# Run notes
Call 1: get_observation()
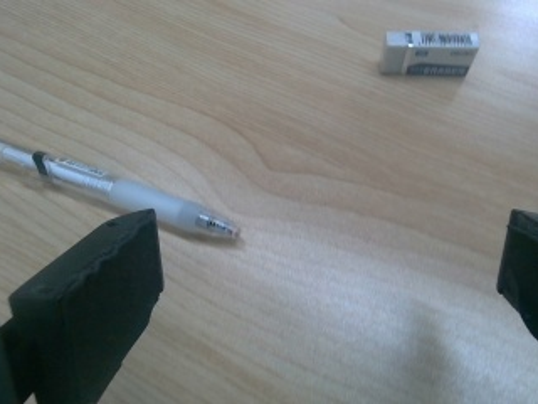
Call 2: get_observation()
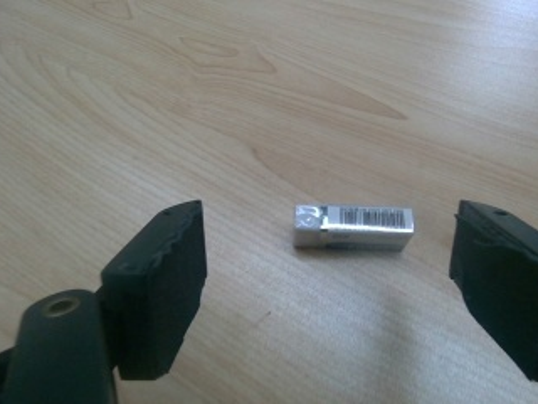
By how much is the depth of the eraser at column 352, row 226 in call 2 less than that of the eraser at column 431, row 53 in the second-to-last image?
1.7 inches
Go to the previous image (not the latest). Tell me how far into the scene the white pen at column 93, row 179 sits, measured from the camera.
5.9 inches
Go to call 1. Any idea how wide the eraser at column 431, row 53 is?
0.8 inches
